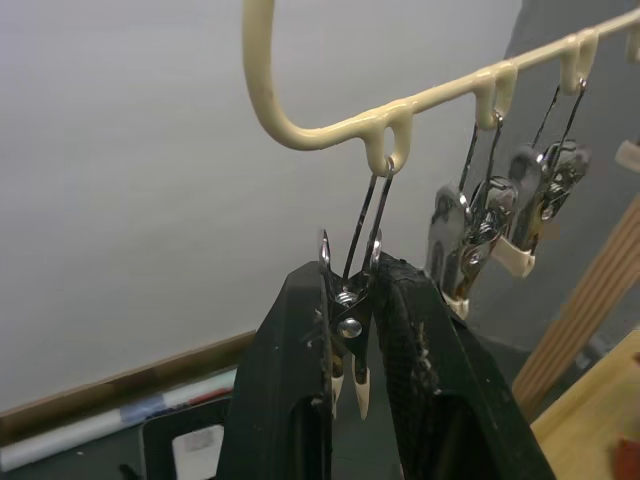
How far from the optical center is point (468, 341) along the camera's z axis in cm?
6.8

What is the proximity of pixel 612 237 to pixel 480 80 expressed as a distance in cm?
48.2

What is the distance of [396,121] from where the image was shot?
9.9 centimetres

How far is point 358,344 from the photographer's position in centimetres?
10.0

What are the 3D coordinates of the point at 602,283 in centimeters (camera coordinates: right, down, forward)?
(35.9, 6.1, 48.7)

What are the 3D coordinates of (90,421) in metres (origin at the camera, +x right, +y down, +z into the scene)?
(-0.491, 0.403, 0.835)

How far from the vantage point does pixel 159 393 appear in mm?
923

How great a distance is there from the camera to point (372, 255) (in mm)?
97

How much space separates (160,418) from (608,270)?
88.9cm

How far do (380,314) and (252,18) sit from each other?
0.214ft

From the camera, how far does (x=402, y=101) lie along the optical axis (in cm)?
10.0

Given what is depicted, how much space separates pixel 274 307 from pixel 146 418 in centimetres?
97.0

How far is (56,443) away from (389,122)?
0.997 m

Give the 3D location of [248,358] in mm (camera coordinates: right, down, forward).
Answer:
(-12, 21, 67)

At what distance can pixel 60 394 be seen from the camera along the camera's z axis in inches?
32.51

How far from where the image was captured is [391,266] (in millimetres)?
89

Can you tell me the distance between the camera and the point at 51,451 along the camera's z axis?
785 millimetres
